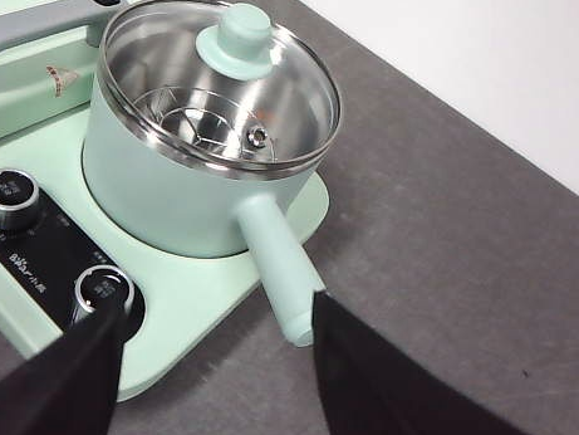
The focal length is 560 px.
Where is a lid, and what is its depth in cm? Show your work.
Position in the image: (270, 112)
Opposite edges: (99, 70), (340, 104)
Apparent span = sqrt((340 - 99)^2 + (104 - 70)^2) = 243 px
Actual span ≈ 15.4 cm
Distance from the camera = focal length * actual span / apparent span = 560 * 15.4 / 243 = 35.5 cm
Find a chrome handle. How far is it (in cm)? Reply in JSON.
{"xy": [1, 33], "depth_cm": 34.5}
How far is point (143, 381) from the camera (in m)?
0.306
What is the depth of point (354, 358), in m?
0.091
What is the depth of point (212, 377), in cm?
37.6
